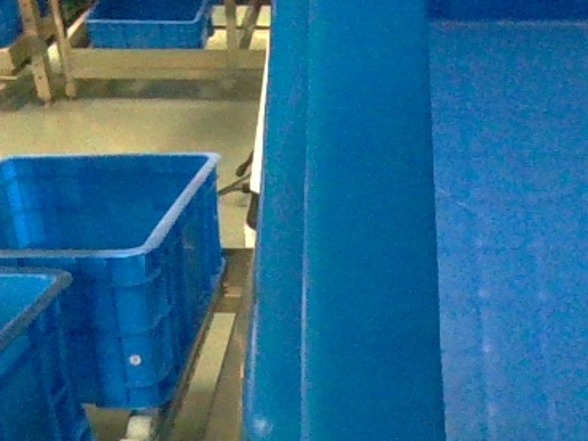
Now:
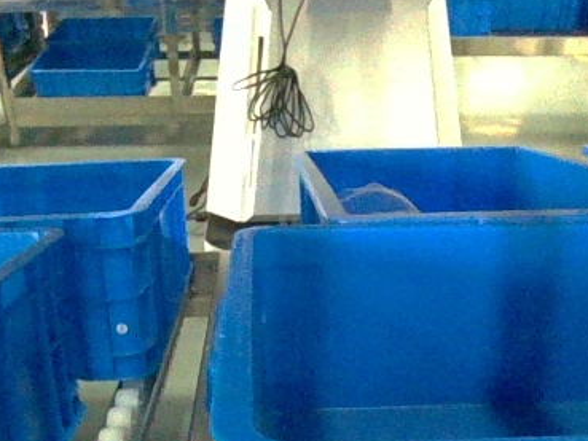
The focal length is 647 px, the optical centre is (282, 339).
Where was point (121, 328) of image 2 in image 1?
[135, 360]
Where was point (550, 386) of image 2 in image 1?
out of view
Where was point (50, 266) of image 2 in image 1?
[56, 316]
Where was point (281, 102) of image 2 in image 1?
hidden
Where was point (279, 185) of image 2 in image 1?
hidden
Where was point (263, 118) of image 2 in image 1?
hidden
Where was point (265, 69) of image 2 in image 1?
hidden
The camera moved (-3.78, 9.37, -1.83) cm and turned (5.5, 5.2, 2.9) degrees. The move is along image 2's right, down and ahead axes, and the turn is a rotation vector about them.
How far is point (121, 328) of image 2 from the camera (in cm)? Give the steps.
Match in image 1: (135, 360)
Lens distortion: small
With the camera's turn undone = (135, 360) rotated by (-5.5, -5.2, -2.9) degrees = (73, 433)
Disparity in y = 433 − 328 = 105 px
Pixels from centre = 433 − 339 = 94 px
Depth = (focal length × move down − pixels from centre × move ahead) ÷ disparity = (647 × 9.37 − 94 × (-1.83)) ÷ 105 = (6062.39 − (-172.02)) ÷ 105 = 6234.41 ÷ 105 = 59.4 cm
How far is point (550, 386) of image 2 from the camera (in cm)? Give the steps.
Match in image 1: out of view, so can't triangulate
Estimated depth ≈ 55.1 cm
